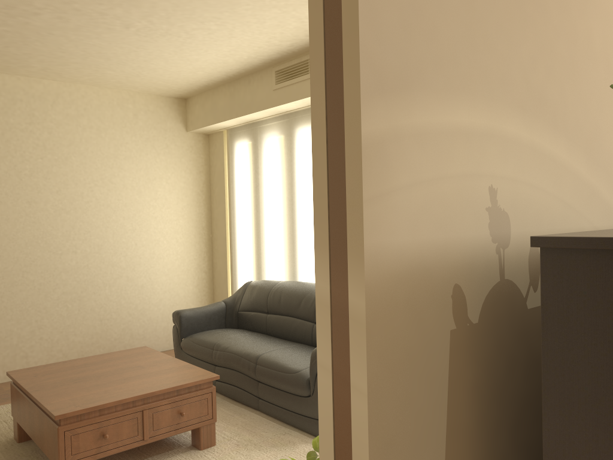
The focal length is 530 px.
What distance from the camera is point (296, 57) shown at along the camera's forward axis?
4841mm

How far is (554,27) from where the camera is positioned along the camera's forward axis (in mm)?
1176

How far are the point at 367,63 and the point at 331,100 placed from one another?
79 mm

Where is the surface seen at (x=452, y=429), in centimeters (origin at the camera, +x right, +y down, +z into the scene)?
(25, 35, 92)

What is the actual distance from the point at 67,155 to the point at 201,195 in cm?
162

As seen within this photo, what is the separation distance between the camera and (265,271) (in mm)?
5797

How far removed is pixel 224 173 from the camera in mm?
6400

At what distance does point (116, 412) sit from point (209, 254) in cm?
359

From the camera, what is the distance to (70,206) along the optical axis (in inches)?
219

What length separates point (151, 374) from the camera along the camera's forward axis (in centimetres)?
366

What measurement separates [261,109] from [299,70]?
2.16ft

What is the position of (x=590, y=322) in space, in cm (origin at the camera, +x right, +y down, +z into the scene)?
(41, 13, 77)

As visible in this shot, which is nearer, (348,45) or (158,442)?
(348,45)

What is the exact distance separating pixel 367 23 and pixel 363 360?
50 cm

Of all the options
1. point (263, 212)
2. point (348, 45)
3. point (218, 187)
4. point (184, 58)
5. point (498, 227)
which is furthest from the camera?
point (218, 187)

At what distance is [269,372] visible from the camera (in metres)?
4.03

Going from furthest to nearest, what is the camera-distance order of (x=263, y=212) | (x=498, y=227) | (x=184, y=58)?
(x=263, y=212) > (x=184, y=58) > (x=498, y=227)

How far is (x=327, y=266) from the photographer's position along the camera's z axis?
837mm

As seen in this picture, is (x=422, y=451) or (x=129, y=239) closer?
(x=422, y=451)

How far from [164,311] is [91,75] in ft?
8.96

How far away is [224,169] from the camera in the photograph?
639 centimetres

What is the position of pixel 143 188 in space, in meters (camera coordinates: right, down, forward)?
(-1.87, -0.47, 6.09)

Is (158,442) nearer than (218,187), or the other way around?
(158,442)
